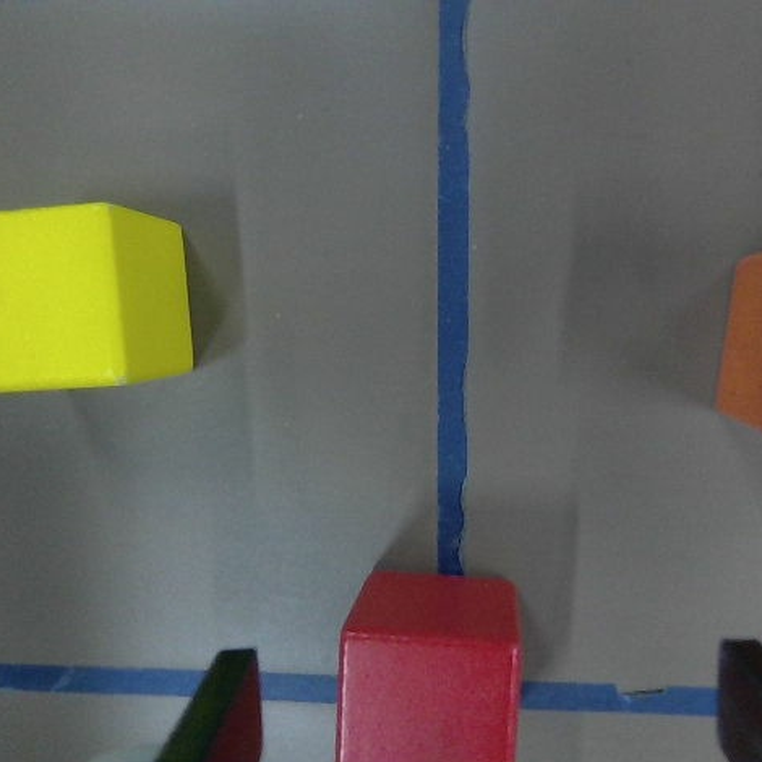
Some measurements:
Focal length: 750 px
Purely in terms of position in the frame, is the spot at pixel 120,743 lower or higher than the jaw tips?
lower

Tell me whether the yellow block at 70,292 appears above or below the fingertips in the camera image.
above

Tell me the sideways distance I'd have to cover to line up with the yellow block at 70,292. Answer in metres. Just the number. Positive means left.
0.107

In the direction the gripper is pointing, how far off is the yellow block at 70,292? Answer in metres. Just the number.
0.046

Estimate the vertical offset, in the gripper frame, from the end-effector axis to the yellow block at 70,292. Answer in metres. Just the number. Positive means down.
-0.080

